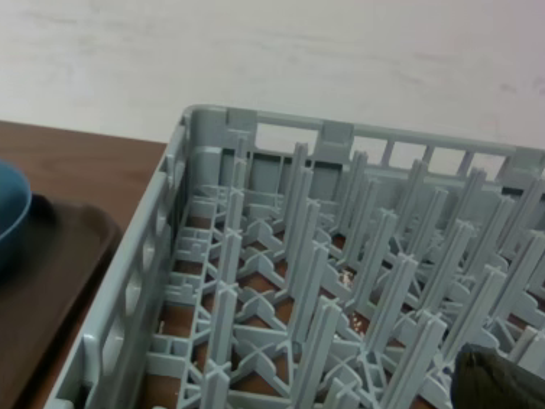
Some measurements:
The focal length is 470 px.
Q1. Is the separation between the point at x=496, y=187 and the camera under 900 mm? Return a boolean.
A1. true

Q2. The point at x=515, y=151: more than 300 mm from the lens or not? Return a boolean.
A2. true

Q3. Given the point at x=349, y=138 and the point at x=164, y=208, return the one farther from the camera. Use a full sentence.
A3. Ranking the point at x=349, y=138 and the point at x=164, y=208 by depth, the farther comes out as the point at x=349, y=138.

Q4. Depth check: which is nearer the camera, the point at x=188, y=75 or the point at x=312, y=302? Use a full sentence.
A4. Out of the point at x=188, y=75 and the point at x=312, y=302, closest to the camera is the point at x=312, y=302.

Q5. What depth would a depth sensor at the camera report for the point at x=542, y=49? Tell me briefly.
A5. The point at x=542, y=49 is at a depth of 555 mm.

